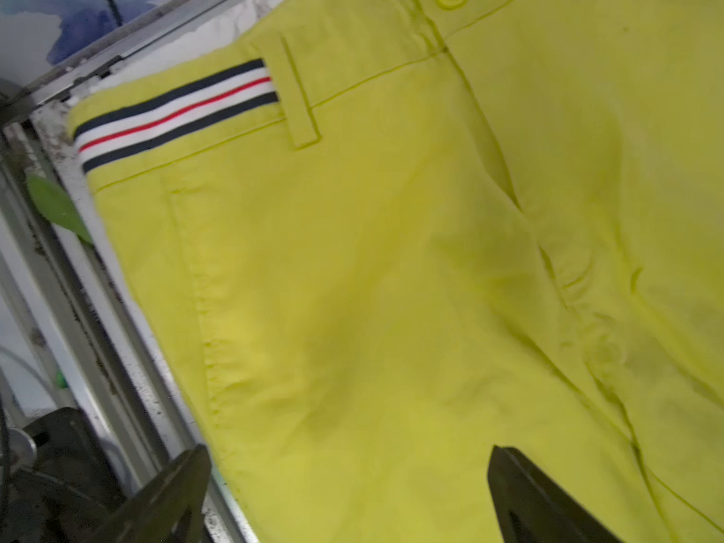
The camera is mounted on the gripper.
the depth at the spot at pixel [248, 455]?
about 160 mm
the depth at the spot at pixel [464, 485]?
about 171 mm
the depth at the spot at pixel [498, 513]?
about 93 mm
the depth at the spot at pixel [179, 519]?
about 76 mm
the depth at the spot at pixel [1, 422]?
about 157 mm
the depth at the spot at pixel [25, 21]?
about 172 mm
